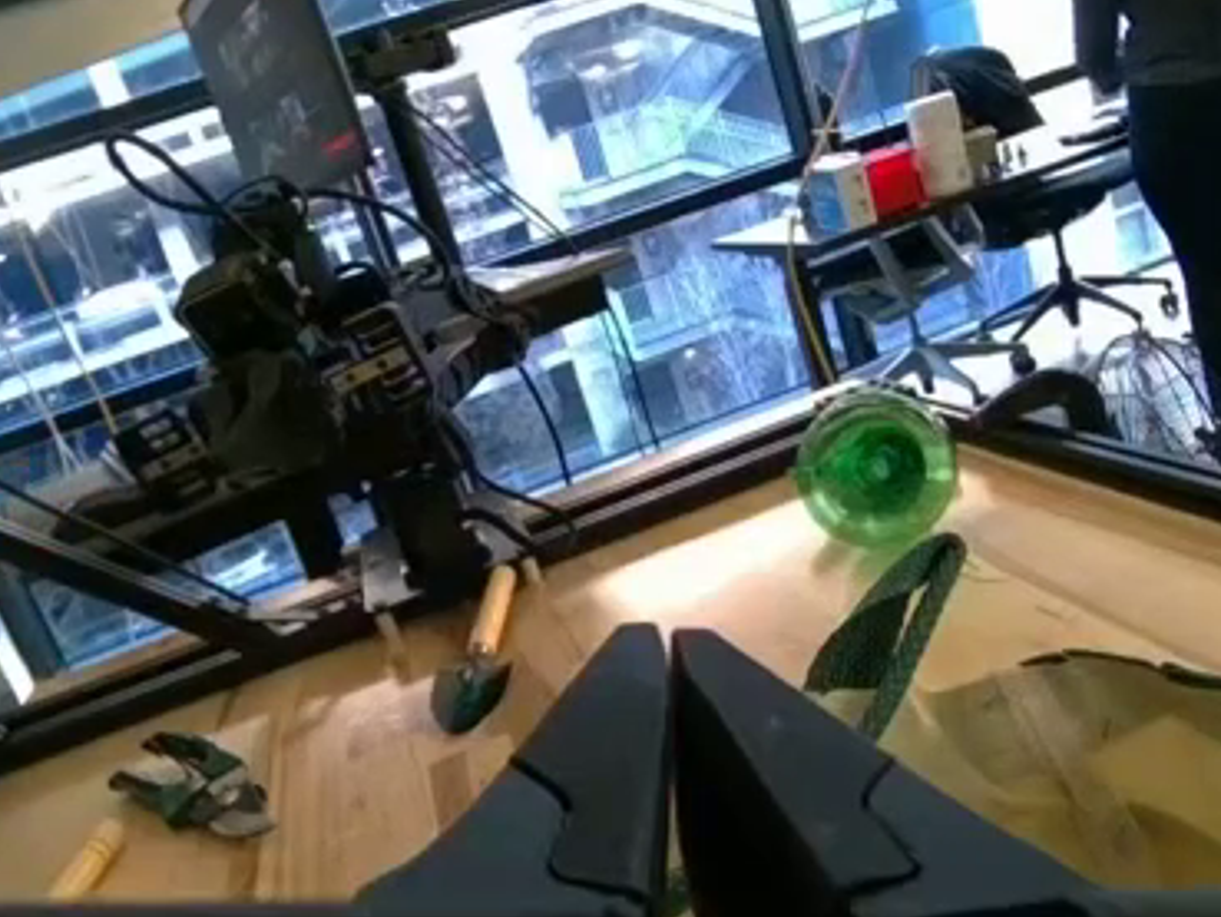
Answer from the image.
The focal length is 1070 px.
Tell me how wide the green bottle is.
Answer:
3.4 inches.
